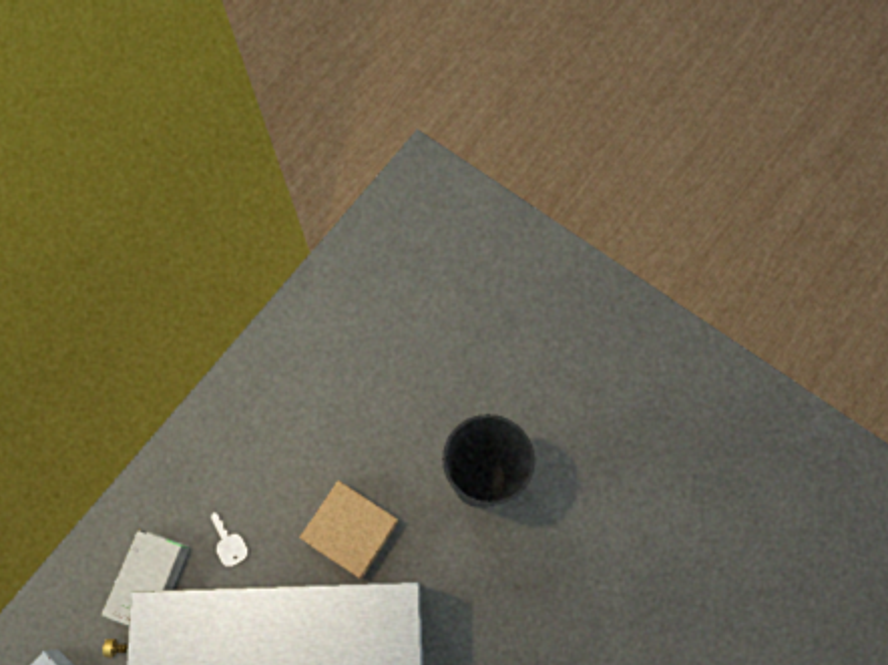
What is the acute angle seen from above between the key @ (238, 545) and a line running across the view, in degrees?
60°

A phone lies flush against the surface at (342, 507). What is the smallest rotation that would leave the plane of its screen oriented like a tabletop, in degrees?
0°

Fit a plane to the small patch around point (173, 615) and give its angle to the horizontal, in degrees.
0°

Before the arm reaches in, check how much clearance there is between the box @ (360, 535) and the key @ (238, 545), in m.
0.05 m

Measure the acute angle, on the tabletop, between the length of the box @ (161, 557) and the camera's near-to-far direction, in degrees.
16°

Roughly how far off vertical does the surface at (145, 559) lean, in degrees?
90°

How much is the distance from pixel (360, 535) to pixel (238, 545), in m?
0.11 m

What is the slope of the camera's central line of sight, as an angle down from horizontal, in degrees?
71°

